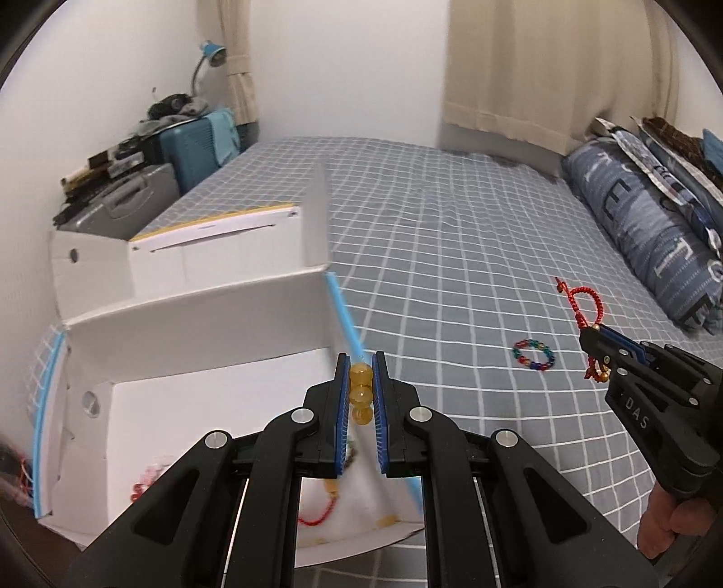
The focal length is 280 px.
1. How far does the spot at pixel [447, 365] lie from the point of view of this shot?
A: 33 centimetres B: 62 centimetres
A
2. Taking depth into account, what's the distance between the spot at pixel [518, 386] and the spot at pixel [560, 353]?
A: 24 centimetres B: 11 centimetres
B
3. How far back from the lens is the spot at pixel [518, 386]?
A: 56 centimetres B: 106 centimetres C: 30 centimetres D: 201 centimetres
C
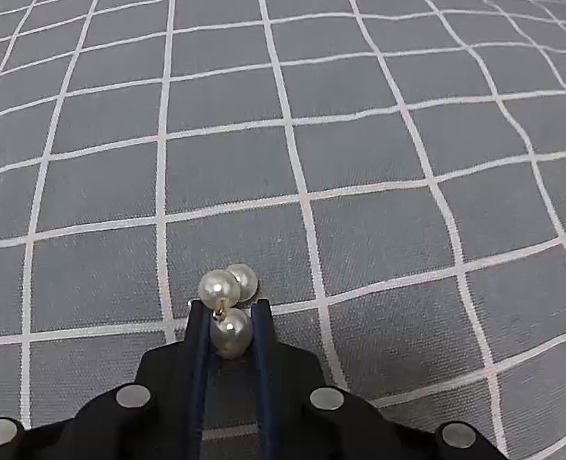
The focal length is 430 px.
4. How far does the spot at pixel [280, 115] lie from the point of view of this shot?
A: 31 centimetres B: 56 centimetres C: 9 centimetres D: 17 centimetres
D
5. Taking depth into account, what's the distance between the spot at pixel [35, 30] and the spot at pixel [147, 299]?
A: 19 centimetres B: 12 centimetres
A
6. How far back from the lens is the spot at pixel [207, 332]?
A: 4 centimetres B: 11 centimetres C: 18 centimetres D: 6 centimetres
B
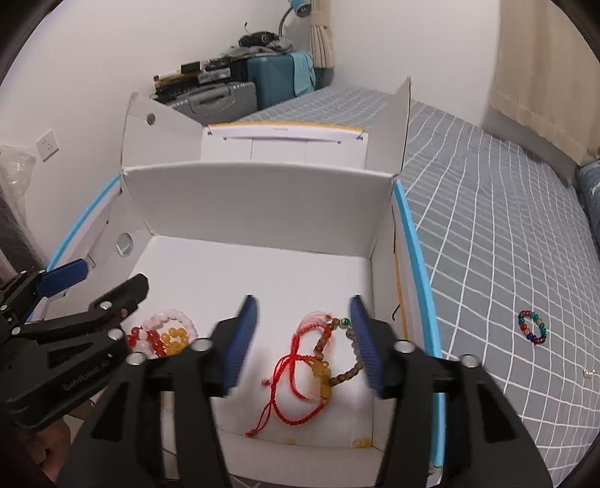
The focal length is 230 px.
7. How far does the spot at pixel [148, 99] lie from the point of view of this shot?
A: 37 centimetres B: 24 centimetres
B
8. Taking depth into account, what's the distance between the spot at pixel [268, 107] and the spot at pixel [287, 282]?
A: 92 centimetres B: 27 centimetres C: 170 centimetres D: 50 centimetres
A
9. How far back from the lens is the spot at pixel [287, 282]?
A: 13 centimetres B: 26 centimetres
B
